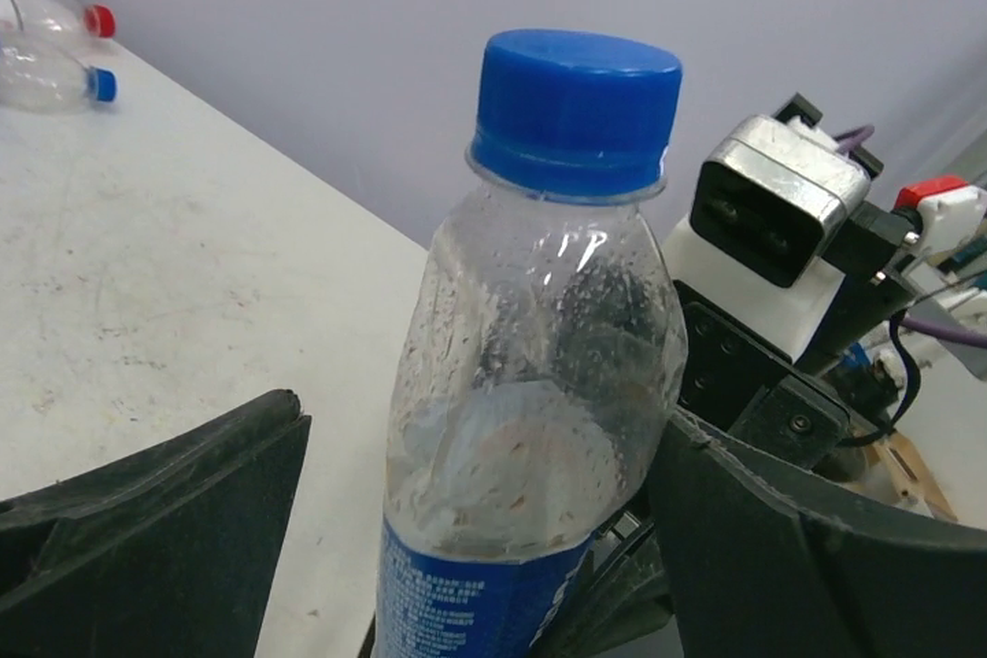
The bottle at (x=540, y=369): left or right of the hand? From what I can see, right.
